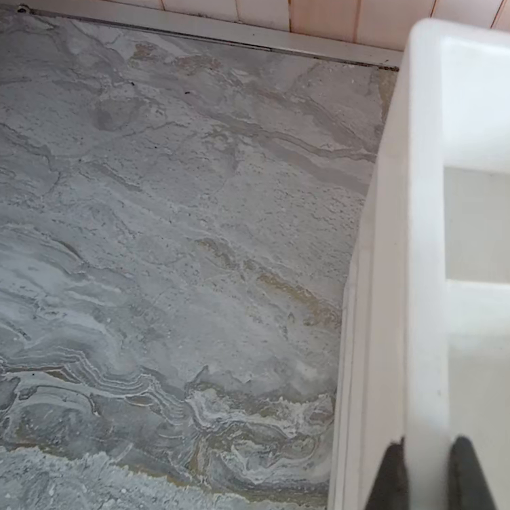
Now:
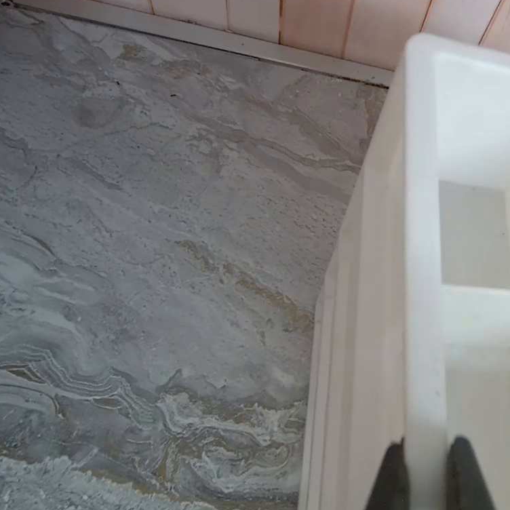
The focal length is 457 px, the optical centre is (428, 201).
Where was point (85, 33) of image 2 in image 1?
[99, 35]
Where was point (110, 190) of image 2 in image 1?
[131, 192]
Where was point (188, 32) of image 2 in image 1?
[199, 27]
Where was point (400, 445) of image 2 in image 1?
on the gripper
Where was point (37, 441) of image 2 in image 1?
[76, 438]
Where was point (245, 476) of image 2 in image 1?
[273, 468]
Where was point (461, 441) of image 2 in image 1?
on the gripper
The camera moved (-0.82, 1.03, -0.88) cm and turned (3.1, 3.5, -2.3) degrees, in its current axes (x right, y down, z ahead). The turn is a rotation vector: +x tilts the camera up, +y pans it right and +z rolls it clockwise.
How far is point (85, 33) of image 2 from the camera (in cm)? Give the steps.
In image 1: (99, 35)
Lens distortion: small, but non-square pixels can throw off triangulation
Depth by eye ~ 39.3 cm
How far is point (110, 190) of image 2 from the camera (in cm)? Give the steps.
In image 1: (131, 192)
Lens distortion: small
Corrected for the turn = (131, 192) rotated by (-3.1, -3.5, 2.3) degrees = (90, 204)
Disparity in x = 90 - 110 = -20 px
Pixels from centre = 90 - 428 = -338 px
Depth = (focal length * move right - pixels from centre * move ahead) / disparity = (457 * (-0.82) - (-338) * (-0.88)) / (-20) = (-374.74 - 297.44) / (-20) = -672.18 / (-20) = 33.6 cm
